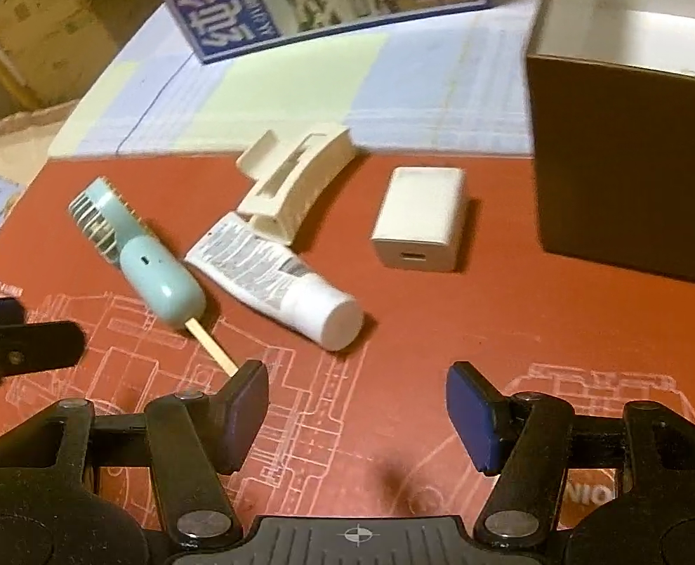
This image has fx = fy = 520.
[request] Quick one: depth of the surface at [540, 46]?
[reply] 0.172 m
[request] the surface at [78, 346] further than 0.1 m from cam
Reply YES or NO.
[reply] YES
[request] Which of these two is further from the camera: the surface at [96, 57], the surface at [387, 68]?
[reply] The surface at [96, 57]
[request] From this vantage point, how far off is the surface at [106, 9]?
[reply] 1.017 m
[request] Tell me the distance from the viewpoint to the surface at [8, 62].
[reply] 1.140 m
